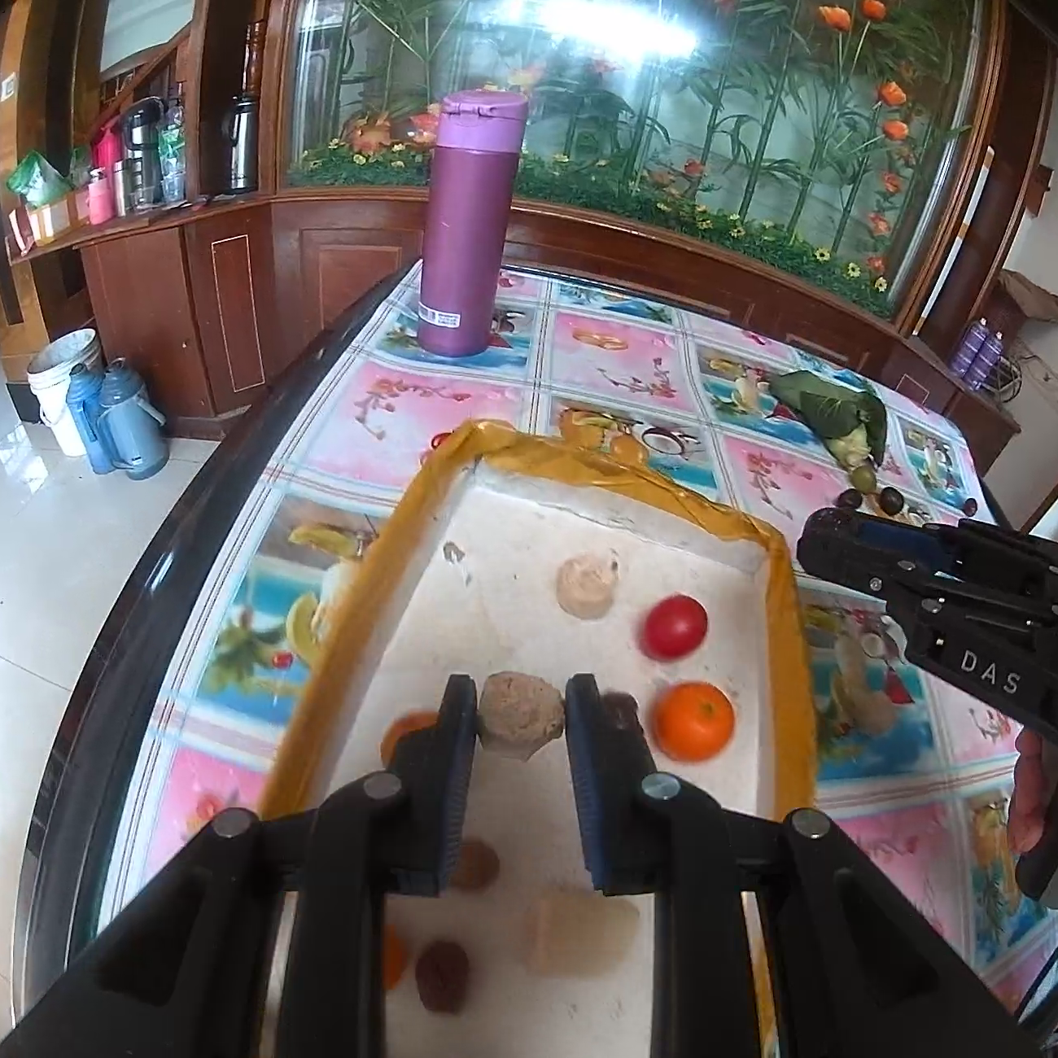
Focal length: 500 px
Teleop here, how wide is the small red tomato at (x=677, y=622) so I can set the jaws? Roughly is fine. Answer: 3 centimeters.
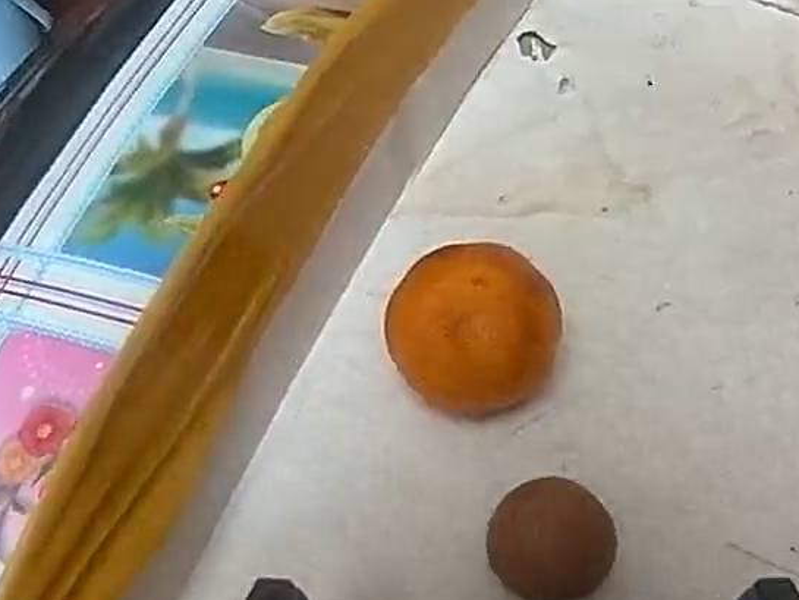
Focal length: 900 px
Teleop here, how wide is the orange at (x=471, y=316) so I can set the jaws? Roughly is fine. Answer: 3 centimeters.
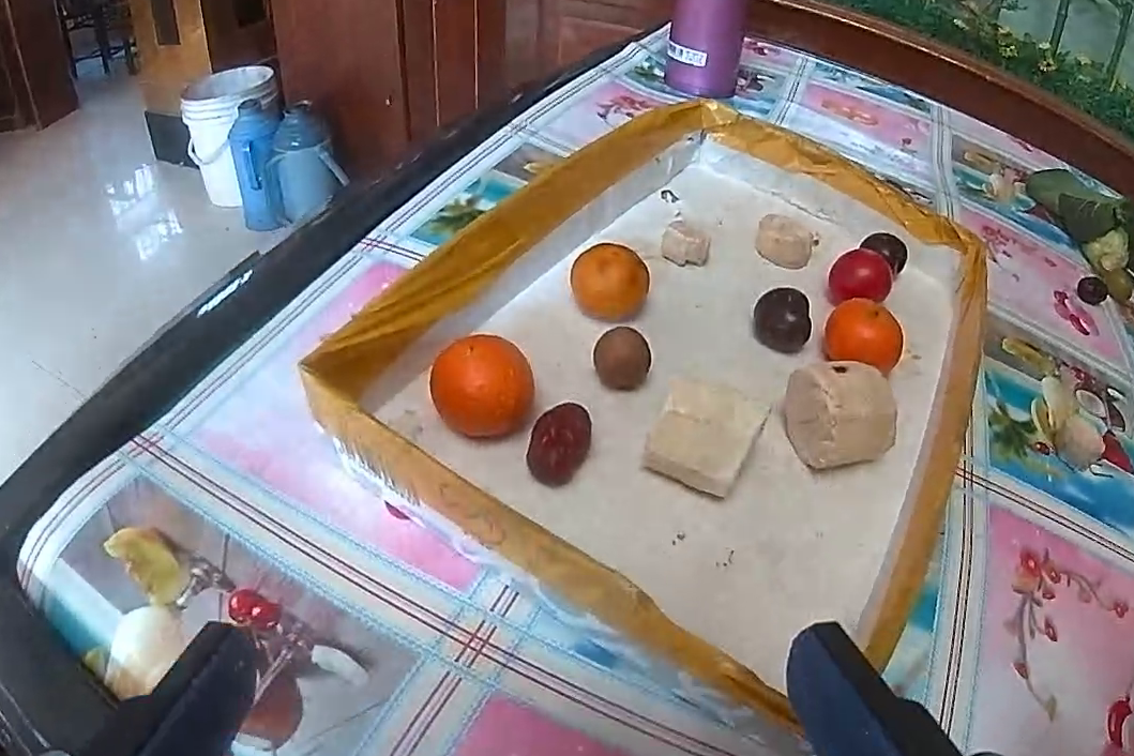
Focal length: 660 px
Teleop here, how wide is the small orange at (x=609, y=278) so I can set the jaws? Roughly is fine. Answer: 3 centimeters.
